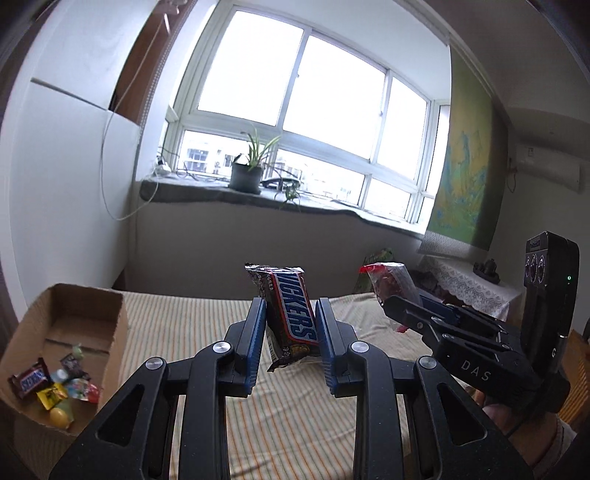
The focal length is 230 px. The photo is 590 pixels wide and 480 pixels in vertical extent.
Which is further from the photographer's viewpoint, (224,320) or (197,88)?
(197,88)

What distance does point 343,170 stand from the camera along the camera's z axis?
1.819 m

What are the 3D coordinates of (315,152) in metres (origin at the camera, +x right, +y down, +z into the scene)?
(0.195, -0.727, 1.662)

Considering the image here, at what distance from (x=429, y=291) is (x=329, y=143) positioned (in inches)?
52.61

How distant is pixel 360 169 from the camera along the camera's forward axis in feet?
6.027

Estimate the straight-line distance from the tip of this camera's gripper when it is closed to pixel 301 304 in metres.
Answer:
0.011

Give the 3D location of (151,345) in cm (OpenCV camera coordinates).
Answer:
(-22.3, 16.0, 28.8)

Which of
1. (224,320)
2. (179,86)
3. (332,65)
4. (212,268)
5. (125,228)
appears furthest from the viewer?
(332,65)

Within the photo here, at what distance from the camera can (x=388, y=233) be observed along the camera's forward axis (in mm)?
1144

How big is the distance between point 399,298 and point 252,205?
755mm

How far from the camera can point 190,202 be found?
761mm

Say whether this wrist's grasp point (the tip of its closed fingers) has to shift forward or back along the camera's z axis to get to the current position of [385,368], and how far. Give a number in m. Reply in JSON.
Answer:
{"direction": "back", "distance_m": 0.067}

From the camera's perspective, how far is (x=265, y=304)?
11.7 cm

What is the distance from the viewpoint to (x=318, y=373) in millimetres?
334

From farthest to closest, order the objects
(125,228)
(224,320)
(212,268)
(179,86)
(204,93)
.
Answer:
(204,93) → (179,86) → (212,268) → (125,228) → (224,320)

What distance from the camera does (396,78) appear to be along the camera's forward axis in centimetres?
163.8

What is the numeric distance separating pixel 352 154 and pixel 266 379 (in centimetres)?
185.1

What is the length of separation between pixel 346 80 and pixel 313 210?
1.445 metres

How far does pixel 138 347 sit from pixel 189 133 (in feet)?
4.846

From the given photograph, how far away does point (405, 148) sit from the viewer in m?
1.936

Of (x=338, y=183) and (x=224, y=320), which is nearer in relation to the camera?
(x=224, y=320)

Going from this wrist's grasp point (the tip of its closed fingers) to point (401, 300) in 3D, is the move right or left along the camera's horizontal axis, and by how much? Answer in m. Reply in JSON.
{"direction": "right", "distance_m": 0.082}

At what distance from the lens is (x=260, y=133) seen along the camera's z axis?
147.2 centimetres

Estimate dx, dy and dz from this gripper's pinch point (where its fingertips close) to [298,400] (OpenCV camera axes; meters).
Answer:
(0.011, 0.186, 0.140)

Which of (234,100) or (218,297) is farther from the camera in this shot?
(234,100)

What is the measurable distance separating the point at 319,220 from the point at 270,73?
125.4 cm

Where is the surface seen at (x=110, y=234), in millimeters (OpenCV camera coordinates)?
(-548, -34, 527)
